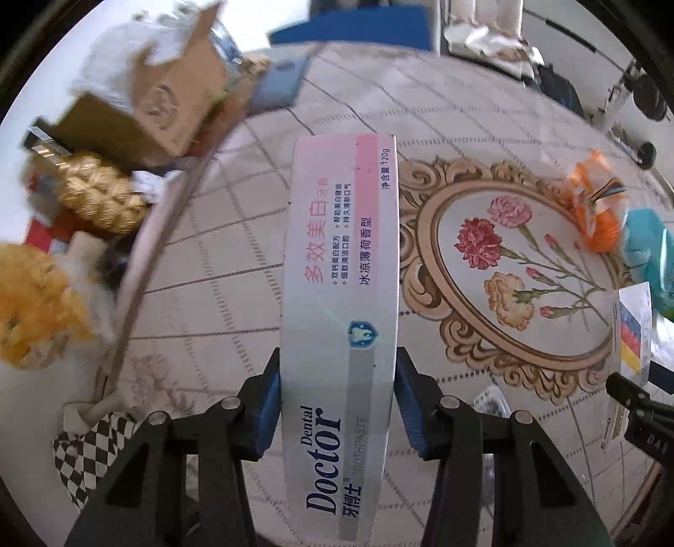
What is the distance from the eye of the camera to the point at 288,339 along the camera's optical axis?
0.331 feet

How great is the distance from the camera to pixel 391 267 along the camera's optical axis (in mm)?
97

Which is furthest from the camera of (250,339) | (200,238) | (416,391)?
(200,238)

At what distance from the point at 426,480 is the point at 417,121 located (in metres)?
0.38

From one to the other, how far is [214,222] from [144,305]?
0.15m

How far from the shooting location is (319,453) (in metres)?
0.10

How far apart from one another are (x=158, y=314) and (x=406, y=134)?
0.37 meters

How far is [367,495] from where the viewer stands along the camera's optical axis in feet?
0.30

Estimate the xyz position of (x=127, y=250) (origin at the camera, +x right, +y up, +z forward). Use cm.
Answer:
(-32.6, 5.5, 29.7)

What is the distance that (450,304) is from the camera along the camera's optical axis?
8.21 inches

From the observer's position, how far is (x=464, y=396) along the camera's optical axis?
0.613ft

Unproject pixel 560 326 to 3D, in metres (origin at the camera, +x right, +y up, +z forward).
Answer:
(0.211, -0.039, 0.179)

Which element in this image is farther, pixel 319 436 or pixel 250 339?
pixel 250 339

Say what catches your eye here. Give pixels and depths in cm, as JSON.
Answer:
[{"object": "long white toothpaste box", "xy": [341, 316], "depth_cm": 9.9}]

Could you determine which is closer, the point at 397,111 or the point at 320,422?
the point at 320,422

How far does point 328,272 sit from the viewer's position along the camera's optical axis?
101 mm

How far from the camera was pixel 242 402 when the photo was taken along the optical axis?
0.244 feet

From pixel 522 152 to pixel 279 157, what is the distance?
0.995 feet
